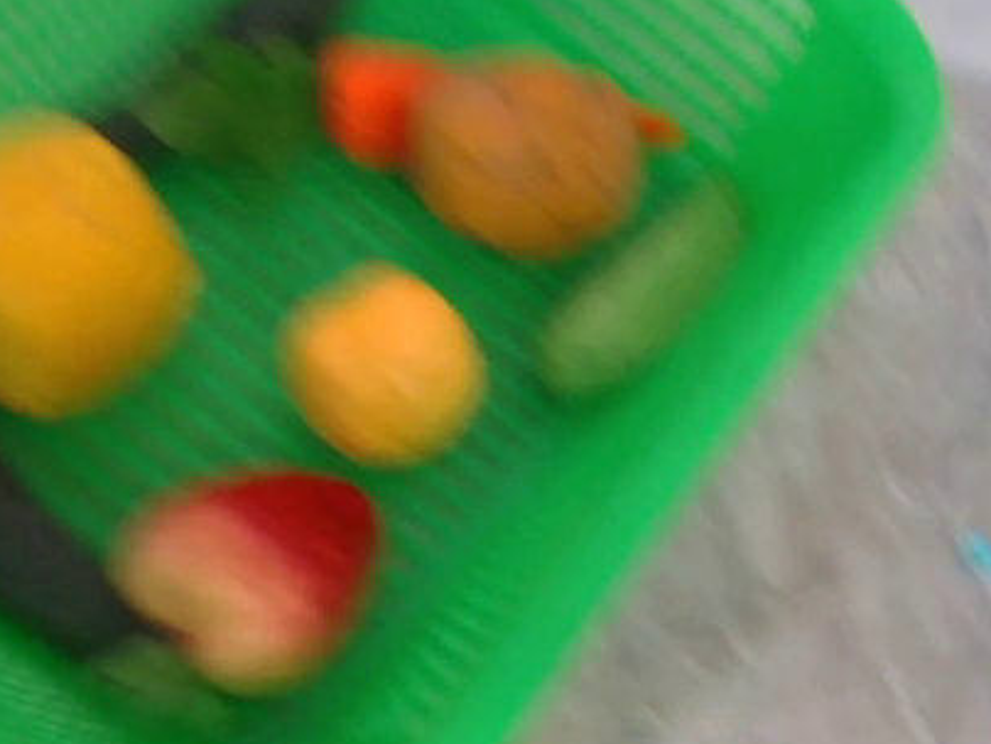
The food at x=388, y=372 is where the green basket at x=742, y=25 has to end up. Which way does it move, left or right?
left

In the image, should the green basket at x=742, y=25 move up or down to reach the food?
down

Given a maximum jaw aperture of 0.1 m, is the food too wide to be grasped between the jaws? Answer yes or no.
no

